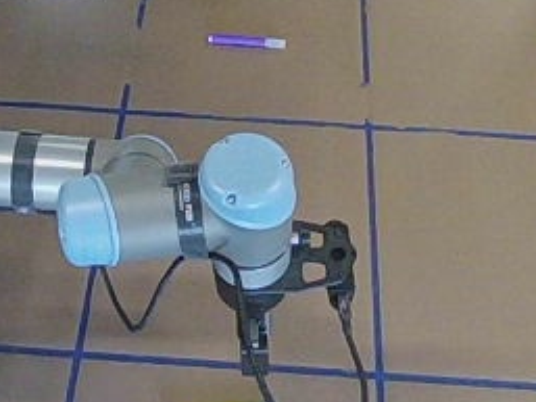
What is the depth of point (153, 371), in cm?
101.0
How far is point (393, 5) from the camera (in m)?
1.396
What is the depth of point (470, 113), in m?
1.254
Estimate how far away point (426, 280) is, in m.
1.087
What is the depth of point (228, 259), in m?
0.637
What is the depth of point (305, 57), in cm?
132.2
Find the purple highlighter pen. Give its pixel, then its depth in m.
(268, 42), 1.340 m
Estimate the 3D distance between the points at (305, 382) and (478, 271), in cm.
29.9
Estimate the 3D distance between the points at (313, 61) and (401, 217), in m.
0.321
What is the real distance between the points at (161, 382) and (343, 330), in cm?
25.4
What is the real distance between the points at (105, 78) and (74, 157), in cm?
57.1
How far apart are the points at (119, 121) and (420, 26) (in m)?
0.559
